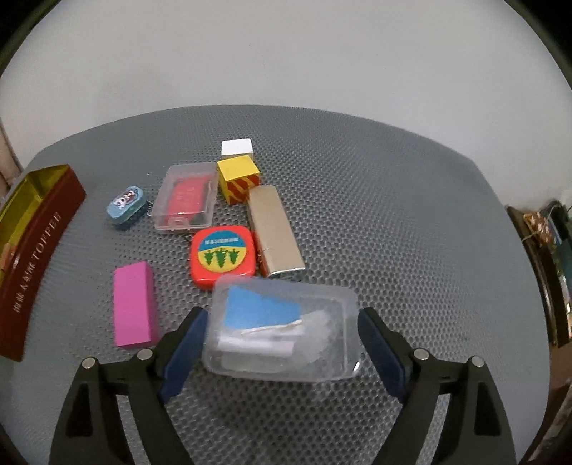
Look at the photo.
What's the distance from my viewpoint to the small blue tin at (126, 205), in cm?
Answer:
roughly 18.3 centimetres
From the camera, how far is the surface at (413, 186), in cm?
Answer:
roughly 27.2 centimetres
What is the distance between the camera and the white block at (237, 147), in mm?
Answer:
roughly 228 millimetres
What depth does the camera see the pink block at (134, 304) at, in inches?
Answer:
roughly 5.3 inches
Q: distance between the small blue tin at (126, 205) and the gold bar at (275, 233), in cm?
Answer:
roughly 16.0 centimetres
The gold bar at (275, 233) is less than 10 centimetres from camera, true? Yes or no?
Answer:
no
